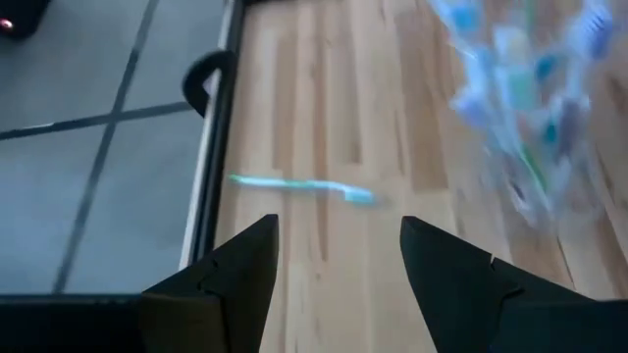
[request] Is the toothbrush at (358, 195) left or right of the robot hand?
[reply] Pretty sure it's right.
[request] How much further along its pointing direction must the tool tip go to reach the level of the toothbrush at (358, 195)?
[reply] 23.2 centimetres along the approach axis.
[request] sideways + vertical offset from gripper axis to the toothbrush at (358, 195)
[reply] Shift 3.7 centimetres to the right and 8.3 centimetres down.
